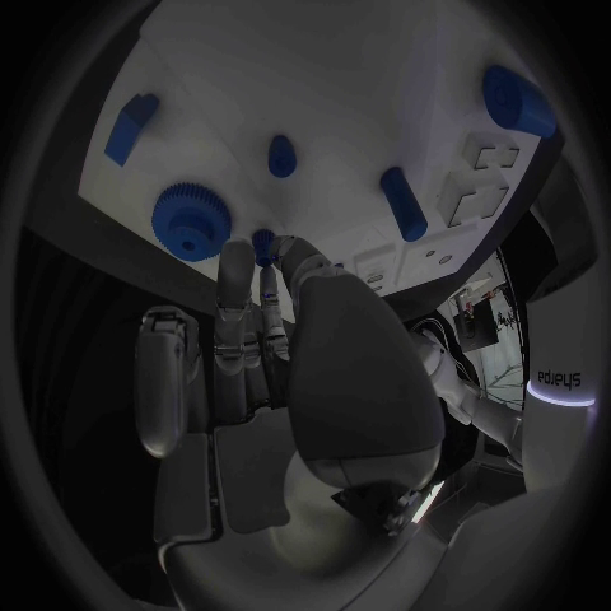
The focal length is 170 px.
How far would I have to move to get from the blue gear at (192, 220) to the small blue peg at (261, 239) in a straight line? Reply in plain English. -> From the blue gear at (192, 220) to the small blue peg at (261, 239) it is 5.6 cm.
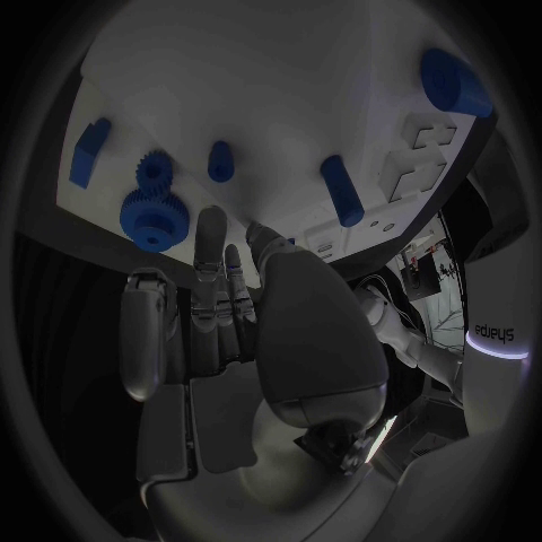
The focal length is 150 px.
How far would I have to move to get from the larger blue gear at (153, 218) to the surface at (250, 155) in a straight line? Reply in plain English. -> From the larger blue gear at (153, 218) to the surface at (250, 155) it is 8.2 cm.
